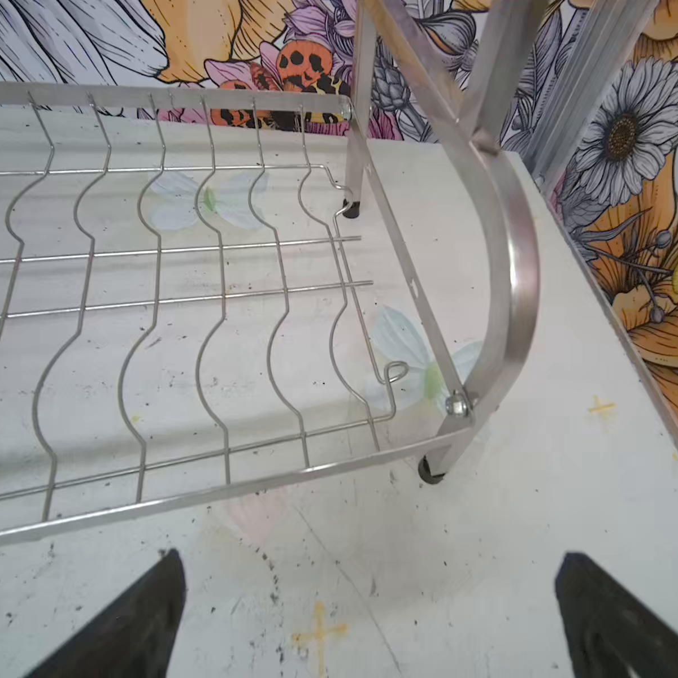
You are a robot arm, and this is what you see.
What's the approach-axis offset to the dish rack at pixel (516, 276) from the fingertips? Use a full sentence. The forward distance from the fingertips along the gripper's axis to the dish rack at pixel (516, 276) is 0.06 metres.
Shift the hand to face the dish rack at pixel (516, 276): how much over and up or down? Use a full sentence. Depth aside, aligning with the dish rack at pixel (516, 276) needs a move of 0.05 metres right and 0.05 metres up.
